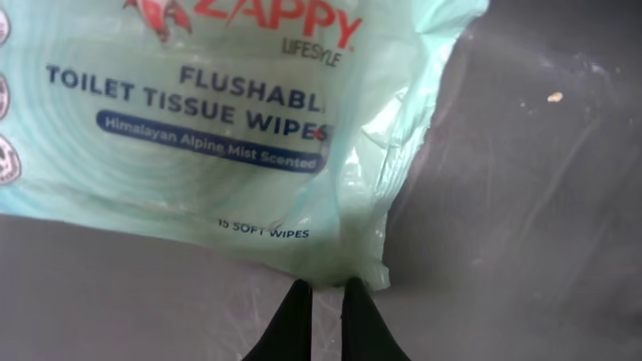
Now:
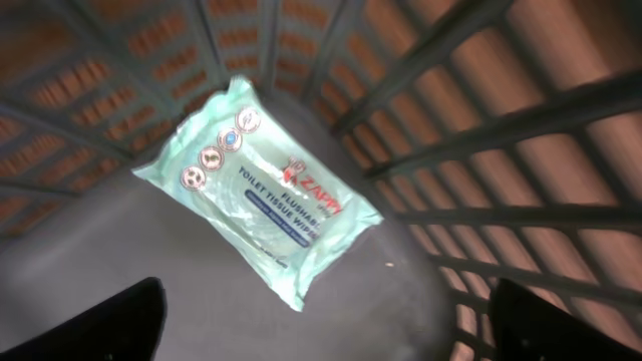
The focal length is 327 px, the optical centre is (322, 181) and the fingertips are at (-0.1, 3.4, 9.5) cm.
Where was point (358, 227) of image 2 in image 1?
[433, 49]
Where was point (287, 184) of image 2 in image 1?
[170, 38]
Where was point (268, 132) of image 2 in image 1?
out of view
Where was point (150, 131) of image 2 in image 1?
out of view
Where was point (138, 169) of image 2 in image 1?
out of view
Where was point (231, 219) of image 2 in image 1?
[121, 199]
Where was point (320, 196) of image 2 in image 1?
[270, 12]
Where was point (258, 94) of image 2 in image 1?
out of view
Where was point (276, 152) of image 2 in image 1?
out of view
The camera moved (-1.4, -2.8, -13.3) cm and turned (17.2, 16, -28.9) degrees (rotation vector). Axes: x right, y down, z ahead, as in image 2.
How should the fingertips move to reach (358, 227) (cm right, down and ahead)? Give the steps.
In image 1: (433, 49)
Lens distortion: small
Without the rotation = (433, 49) rotated by (-17.2, -16, 28.9) degrees = (358, 195)
Parallax in y = 195 - 227 = -32 px
Pixels from centre = 195 - 181 = 14 px
Depth = (focal length * move down - pixels from centre * move ahead) / parallax = (327 * (-2.8) - 14 * (-13.3)) / (-32) = (-915.6 - (-186.2)) / (-32) = -729.4 / (-32) = 22.8 cm
Right of the camera = (x - centre x) * depth / focal length = (358 - 322) * 22.8 / 327 = 2.5 cm
Down from the camera = (y - centre y) * depth / focal length = (227 - 181) * 22.8 / 327 = 3.2 cm
From the fingertips = (right, down, depth) - fingertips = (2.5, 3.2, 22.8) - (-0.1, 3.4, 9.5) = (2.6, -0.2, 13.3) cm
Between the fingers? no
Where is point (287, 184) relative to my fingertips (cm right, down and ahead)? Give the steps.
In image 1: (170, 38)
Lens distortion: small
Without the rotation = (170, 38) rotated by (-17.2, -16, 28.9) degrees = (144, 51)
Parallax in x = 144 - 287 = -143 px
Pixels from centre = 144 - 322 = -178 px
Depth = (focal length * move right - pixels from centre * move ahead) / parallax = (327 * (-1.4) - (-178) * (-13.3)) / (-143) = (-457.8 - 2367.4) / (-143) = -2825.2 / (-143) = 19.8 cm
Right of the camera = (x - centre x) * depth / focal length = (287 - 322) * 19.8 / 327 = -2.1 cm
Down from the camera = (y - centre y) * depth / focal length = (184 - 181) * 19.8 / 327 = 0.2 cm
From the fingertips = (right, down, depth) - fingertips = (-2.1, 0.2, 19.8) - (-0.1, 3.4, 9.5) = (-2.0, -3.2, 10.3) cm
Between the fingers? no
